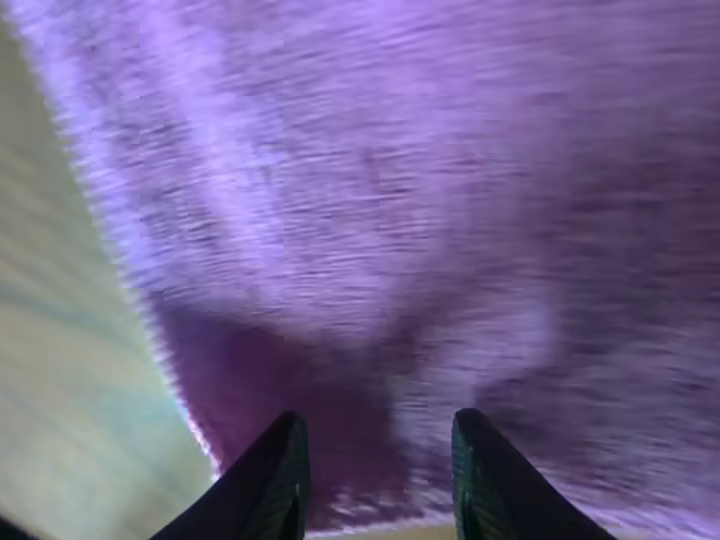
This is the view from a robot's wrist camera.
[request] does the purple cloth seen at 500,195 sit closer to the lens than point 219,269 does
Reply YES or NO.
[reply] YES
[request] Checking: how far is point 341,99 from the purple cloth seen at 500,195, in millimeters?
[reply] Somewhere around 29 mm.
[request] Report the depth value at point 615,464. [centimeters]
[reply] Point 615,464 sits about 9.4 cm away.
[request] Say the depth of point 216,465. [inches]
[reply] The camera is 5.4 in from point 216,465.
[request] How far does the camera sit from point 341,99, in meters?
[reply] Looks like 0.075 m.
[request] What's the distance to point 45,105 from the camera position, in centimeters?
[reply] I'd estimate 9.4 cm.
